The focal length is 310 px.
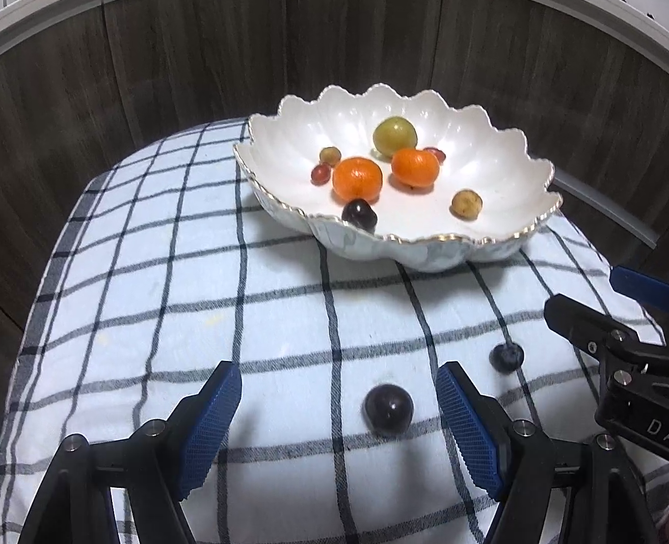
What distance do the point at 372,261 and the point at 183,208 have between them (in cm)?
19.1

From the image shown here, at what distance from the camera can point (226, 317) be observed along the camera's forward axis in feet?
0.66

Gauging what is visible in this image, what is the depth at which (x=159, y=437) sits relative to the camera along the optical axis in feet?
0.22

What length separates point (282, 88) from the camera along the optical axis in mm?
717

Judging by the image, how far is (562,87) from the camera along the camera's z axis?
372 millimetres

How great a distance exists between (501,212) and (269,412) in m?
0.26

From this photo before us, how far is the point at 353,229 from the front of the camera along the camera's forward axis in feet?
0.53

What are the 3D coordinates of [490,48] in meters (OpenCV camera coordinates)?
(0.281, -0.412, 0.410)

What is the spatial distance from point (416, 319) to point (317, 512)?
0.444 ft

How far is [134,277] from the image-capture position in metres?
0.22

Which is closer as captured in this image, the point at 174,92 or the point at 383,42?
the point at 174,92

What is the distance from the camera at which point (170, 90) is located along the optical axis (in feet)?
1.54

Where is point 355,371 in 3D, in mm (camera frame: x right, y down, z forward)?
(12, 59, 179)

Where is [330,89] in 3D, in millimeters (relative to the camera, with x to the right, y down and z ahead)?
(-5, -216, 328)

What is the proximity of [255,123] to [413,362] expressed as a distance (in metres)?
0.25

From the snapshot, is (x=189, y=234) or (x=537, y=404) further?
(x=189, y=234)

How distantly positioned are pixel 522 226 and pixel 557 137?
1.354 ft

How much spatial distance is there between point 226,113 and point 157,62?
0.23 m

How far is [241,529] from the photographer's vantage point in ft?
0.37

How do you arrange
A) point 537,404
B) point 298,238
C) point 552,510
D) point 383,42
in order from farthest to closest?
point 383,42, point 298,238, point 537,404, point 552,510

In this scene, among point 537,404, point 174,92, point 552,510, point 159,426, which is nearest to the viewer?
point 159,426

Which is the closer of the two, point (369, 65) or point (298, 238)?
point (298, 238)

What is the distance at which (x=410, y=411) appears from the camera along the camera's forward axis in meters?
0.15
